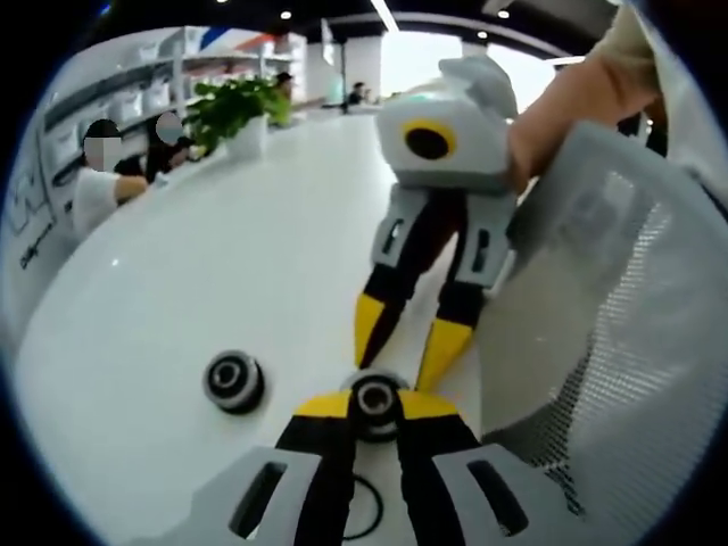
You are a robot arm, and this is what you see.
[request] does the metal wheel at <375, 397> exceed 0.08 meters in distance from the camera
Yes or no?
[reply] yes
[request] Of the two, the point at <439, 339> and the point at <337, 181>, which is closest to the camera?
[reply] the point at <439, 339>
[request] Does the camera see the point at <365, 216> at a greater distance than the point at <419, 286>? Yes or no?
[reply] yes
[request] Could you work out the distance between the metal wheel at <375, 397> and the point at <299, 445>?
[reply] roughly 0.070 meters
[request] Depth ordering question: the point at <299, 445> in front of the point at <424, 174> relative to the camera? Yes or no?
[reply] yes
[request] In this photo, does the point at <338, 175> lie less than 0.7 meters from the point the shot was taken from? Yes or no?
[reply] yes
[request] how far apart the point at <419, 286> and the point at <337, 181>
[reply] roughly 0.278 meters
